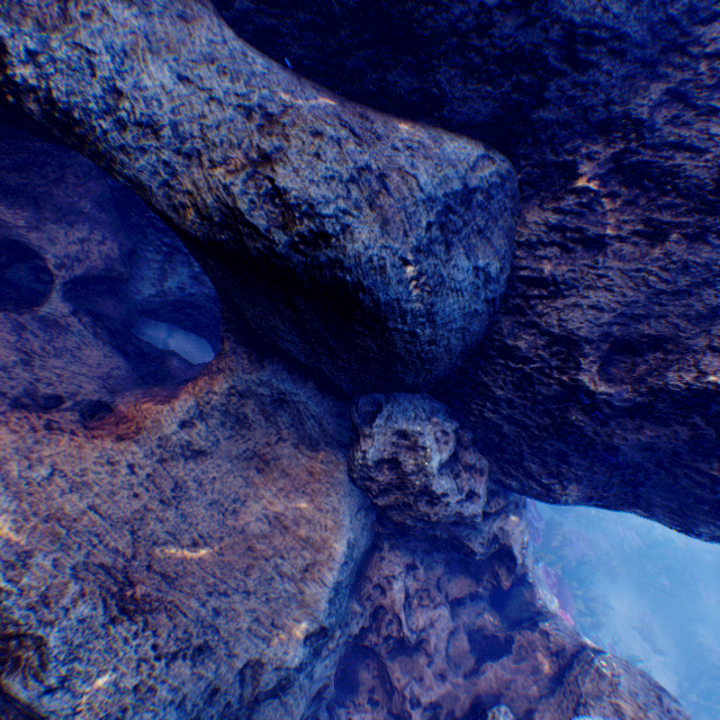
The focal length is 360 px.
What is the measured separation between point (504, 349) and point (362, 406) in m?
1.31

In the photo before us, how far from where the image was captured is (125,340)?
4.19 m

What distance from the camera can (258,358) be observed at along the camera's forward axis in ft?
10.9

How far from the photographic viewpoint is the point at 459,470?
11.3 ft

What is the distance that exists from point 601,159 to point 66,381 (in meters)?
4.64

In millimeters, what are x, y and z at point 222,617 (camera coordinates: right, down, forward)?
(-1070, 1996, 2795)

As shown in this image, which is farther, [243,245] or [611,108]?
[611,108]

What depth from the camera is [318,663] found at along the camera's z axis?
10.6ft

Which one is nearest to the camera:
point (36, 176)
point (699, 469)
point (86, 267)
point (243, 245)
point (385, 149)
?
point (243, 245)

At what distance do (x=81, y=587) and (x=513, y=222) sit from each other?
12.7ft

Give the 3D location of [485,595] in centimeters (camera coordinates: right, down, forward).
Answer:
(169, 318, 486)

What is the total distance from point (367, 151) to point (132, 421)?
9.82 ft

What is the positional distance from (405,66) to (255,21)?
1.13m

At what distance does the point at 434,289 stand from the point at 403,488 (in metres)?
1.82

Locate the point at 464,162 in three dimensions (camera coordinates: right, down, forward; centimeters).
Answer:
(69, -131, 238)

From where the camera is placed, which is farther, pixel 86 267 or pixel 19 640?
pixel 86 267

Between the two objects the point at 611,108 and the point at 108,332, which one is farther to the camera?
the point at 108,332

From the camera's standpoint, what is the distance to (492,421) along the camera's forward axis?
10.9ft

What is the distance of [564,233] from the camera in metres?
2.61

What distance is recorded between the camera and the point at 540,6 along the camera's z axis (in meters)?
2.03

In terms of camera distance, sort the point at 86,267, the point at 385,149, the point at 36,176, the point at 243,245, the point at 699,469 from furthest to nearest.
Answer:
the point at 86,267 → the point at 36,176 → the point at 699,469 → the point at 385,149 → the point at 243,245

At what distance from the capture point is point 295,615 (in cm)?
311

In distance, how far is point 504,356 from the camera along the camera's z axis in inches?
118
